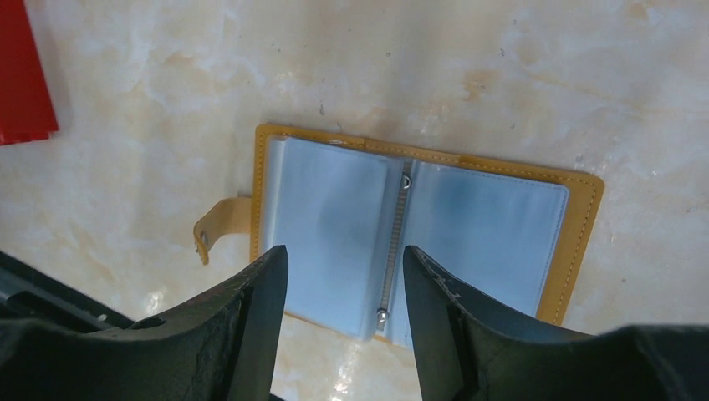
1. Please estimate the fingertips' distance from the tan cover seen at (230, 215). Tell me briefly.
It measures 7.8 centimeters.
